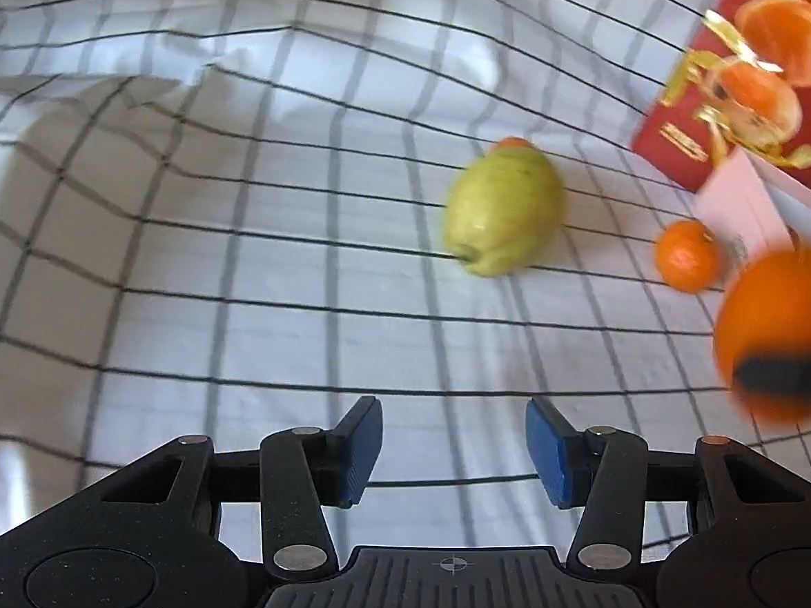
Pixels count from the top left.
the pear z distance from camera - 9 in.
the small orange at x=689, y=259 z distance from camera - 11 in.
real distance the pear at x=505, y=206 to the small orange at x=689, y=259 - 5 in.
